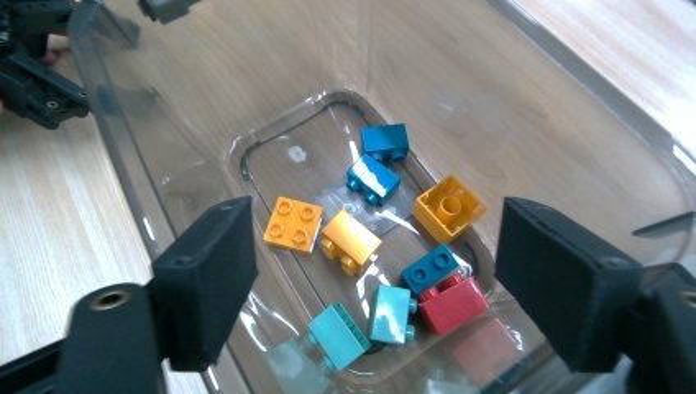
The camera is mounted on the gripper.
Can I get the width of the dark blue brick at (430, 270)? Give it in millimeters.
16 millimetres
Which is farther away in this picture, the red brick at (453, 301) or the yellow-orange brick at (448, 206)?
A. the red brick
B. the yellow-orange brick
B
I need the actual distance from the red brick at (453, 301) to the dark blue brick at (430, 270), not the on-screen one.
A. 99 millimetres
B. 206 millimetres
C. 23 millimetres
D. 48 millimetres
C
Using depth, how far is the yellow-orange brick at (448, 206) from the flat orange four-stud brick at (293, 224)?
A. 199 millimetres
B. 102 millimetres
B
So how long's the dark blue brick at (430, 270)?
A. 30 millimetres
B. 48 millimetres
A
